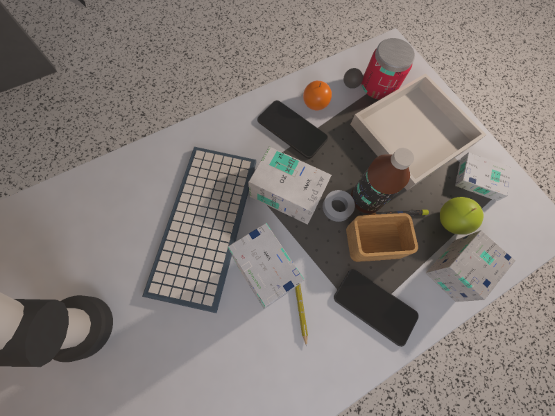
How much farther off is pixel <322, 132> than the bottle seen at <382, 180>? A rough figure will do. Write numbers in words.

One hundred sixty-four millimetres.

What's the depth of the box seen at <265, 265> in this frame? A rough figure will do. Write numbers in words.

Three hundred ninety-one millimetres.

Of pixel <455, 268> and pixel <350, 160>, is the latter farther from the camera? Return a boolean.

True

Where along the depth axis is the phone seen at <293, 129>, counting from the camera? A rough figure will do. Write numbers in words.

Six hundred fifty-five millimetres.

At what distance from the camera does pixel <501, 18> appear? A rough figure will do. Write numbers in words.

Two thousand two millimetres.

Which is the far one, pixel <542, 62> or pixel <26, 271>?

Pixel <542, 62>.

